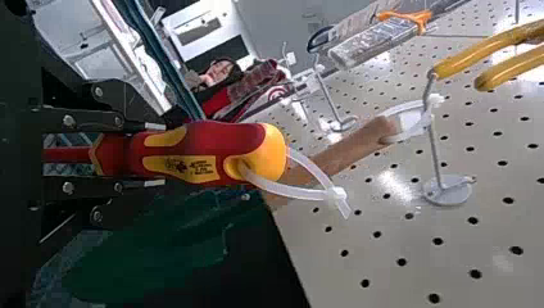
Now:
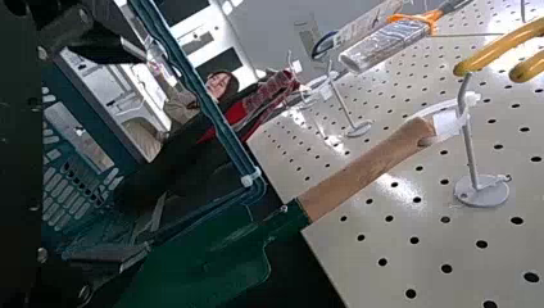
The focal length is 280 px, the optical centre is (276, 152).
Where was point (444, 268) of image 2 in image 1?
[400, 262]
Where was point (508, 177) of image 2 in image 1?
[474, 179]
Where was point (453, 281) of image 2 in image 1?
[406, 274]
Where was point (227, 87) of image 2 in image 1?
[229, 75]
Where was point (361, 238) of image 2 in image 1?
[328, 229]
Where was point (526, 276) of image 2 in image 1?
[472, 273]
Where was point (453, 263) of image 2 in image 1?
[408, 258]
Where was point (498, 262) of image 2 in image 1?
[449, 259]
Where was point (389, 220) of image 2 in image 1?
[357, 213]
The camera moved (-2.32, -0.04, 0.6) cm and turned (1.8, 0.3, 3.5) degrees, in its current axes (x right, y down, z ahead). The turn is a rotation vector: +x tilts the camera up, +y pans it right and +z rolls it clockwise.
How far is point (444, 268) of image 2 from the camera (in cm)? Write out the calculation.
Match in image 1: (400, 262)
Lens distortion: small
Without the rotation = (400, 262) rotated by (-1.8, -0.3, -3.5) degrees = (407, 264)
Disparity in x = 407 - 444 = -37 px
Pixels from centre = 407 - 276 = 131 px
Depth = (focal length * move right - pixels from centre * move ahead) / disparity = (280 * (-2.32) - 131 * 0.6) / (-37) = (-649.6 - 78.6) / (-37) = -728.2 / (-37) = 19.7 cm
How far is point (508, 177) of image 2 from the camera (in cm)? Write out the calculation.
Match in image 1: (474, 179)
Lens distortion: small
Without the rotation = (474, 179) rotated by (-1.8, -0.3, -3.5) degrees = (474, 176)
Disparity in x = 474 - 508 = -34 px
Pixels from centre = 474 - 276 = 198 px
Depth = (focal length * move right - pixels from centre * move ahead) / disparity = (280 * (-2.32) - 198 * 0.6) / (-34) = (-649.6 - 118.8) / (-34) = -768.4 / (-34) = 22.6 cm
